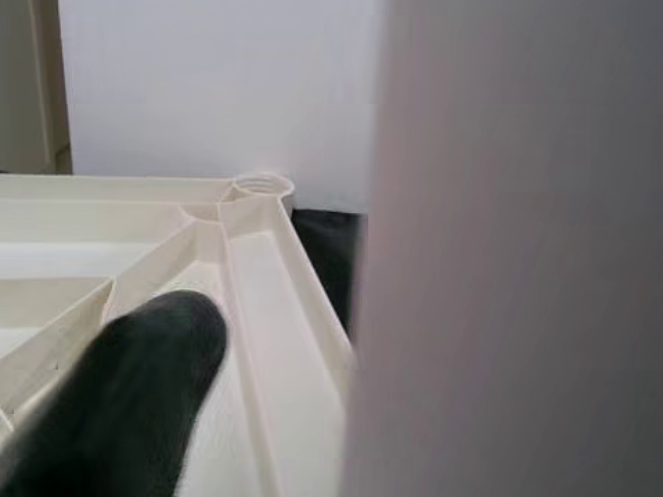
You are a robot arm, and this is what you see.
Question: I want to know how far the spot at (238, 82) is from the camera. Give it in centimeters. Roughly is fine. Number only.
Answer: 46

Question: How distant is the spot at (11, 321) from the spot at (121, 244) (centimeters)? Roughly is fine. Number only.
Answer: 11

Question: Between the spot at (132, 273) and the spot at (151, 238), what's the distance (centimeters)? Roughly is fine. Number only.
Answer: 7

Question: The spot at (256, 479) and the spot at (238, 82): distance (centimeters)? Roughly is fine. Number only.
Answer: 34

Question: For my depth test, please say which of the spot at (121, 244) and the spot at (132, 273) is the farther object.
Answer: spot at (121, 244)

